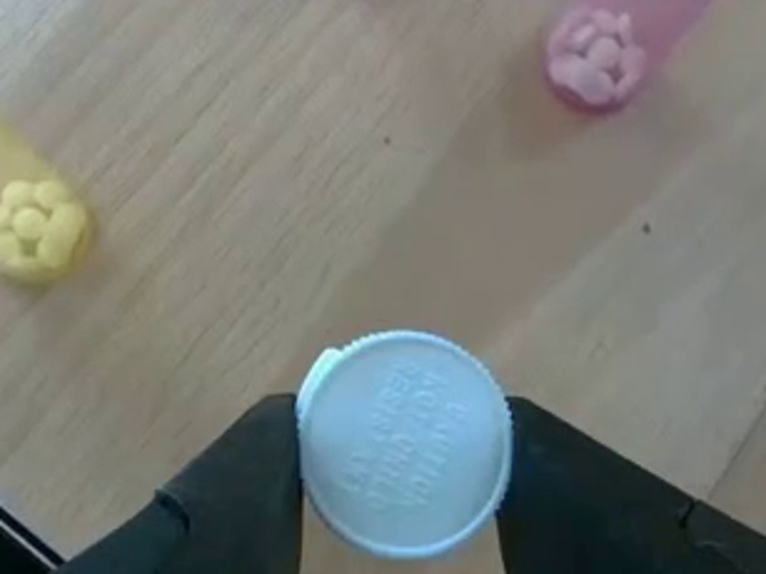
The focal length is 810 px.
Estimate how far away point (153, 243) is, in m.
0.16
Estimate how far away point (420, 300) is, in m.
0.16
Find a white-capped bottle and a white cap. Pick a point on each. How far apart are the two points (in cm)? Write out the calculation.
White-capped bottle: at (400, 447), depth ≈ 9.1 cm
White cap: at (313, 467), depth ≈ 9.1 cm
Offset in the image plane ≈ 1.0 cm
Depth offset = 9.1 - 9.1 = 0.0 cm
Total distance = √(offset in the image plane² + depth offset²) = √(1.0² + 0.0²) = 1.0 cm
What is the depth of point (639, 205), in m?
0.16
